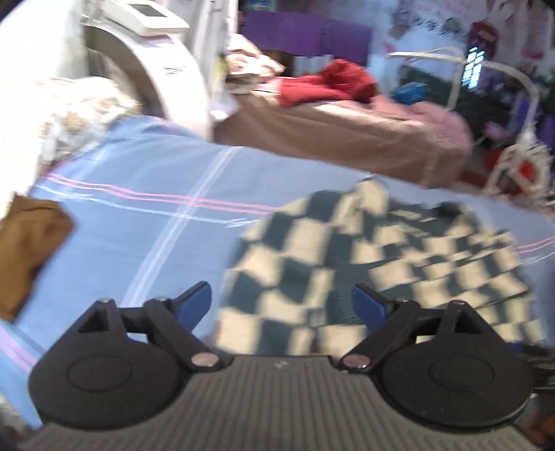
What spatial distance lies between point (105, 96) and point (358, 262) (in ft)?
2.31

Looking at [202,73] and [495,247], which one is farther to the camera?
[202,73]

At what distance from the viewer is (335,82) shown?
120.0 cm

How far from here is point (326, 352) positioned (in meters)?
0.24

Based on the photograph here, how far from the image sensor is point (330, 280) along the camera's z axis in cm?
30.5

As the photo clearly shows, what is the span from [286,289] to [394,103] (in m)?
1.48

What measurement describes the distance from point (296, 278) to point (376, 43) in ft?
12.02

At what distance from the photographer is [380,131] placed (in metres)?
1.05

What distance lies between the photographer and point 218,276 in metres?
0.32

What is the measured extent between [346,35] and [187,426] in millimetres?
2157

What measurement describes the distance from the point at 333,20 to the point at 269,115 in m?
1.19

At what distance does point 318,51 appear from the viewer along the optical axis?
165.3cm

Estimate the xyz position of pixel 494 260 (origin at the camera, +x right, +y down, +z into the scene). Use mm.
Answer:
(381, 67, 335)

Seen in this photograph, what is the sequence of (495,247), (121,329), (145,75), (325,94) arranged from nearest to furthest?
(121,329)
(495,247)
(145,75)
(325,94)

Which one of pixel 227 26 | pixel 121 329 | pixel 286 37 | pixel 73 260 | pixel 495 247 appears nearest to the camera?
pixel 121 329

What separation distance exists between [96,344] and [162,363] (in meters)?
0.02

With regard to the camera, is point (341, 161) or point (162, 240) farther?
point (341, 161)

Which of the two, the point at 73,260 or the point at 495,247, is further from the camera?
the point at 495,247

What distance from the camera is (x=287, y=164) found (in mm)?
535

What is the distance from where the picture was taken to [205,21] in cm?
83.0

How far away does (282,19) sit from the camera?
1.52 metres

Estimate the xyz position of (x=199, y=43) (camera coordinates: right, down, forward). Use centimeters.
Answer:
(-35.0, -78.1, 88.6)

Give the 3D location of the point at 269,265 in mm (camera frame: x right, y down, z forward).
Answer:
(-13, 53, 311)
